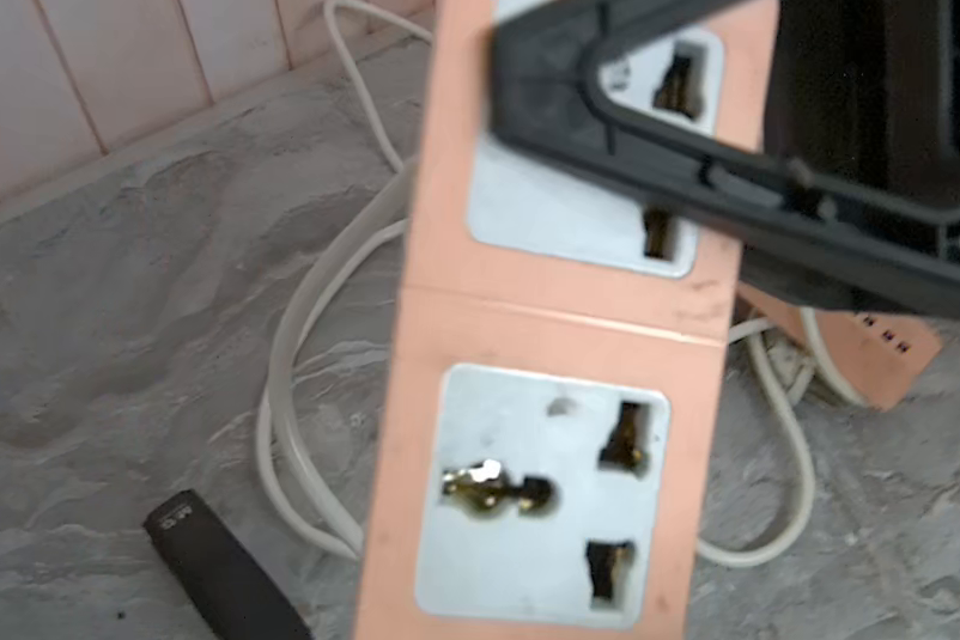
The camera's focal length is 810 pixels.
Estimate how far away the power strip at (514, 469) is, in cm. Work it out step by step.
Actual size: about 4.6 cm
Opposite edges: (377, 450), (704, 497)
Apparent size = sqrt((704 - 377)^2 + (497 - 450)^2) = 330 px
Depth = focal length * actual size / apparent size = 810 * 4.6 / 330 = 11.3 cm
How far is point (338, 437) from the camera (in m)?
0.421
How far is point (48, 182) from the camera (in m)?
0.499
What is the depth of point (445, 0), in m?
0.103
